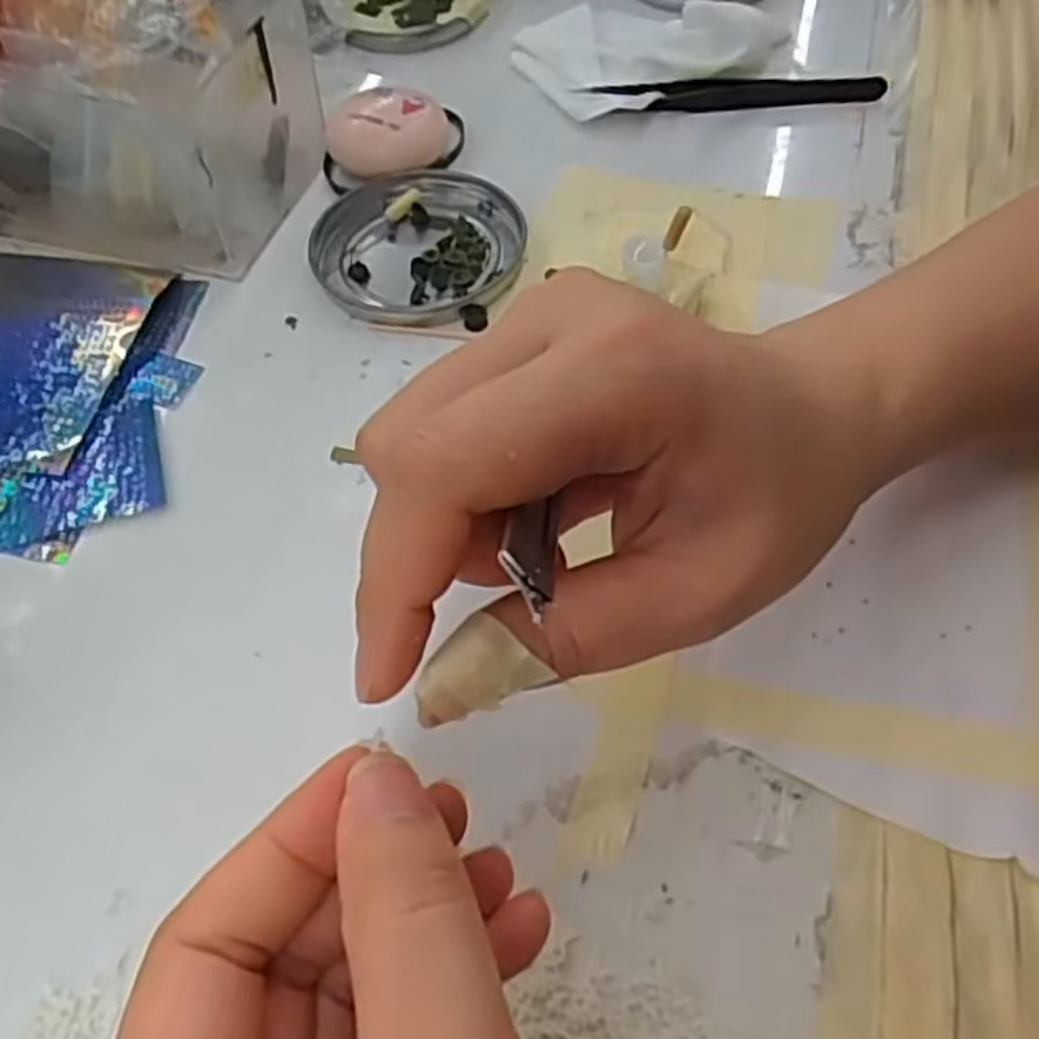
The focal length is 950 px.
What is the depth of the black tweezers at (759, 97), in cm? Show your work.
Edges: (590, 93), (882, 76)
True span across the line of sight ≈ 12.4 cm
Apparent span = √((882 − 590)² + (93 − 76)²) = 292 px
Depth = focal length × true span ÷ apparent span = 950 × 12.4 ÷ 292 = 40.3 cm
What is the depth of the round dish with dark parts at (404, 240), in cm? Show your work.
Edges: (308, 249), (526, 249)
True span across the line of sight ≈ 8.2 cm
Apparent span = 526 − 308 = 218 px
Depth = focal length × true span ÷ apparent span = 950 × 8.2 ÷ 218 = 35.7 cm
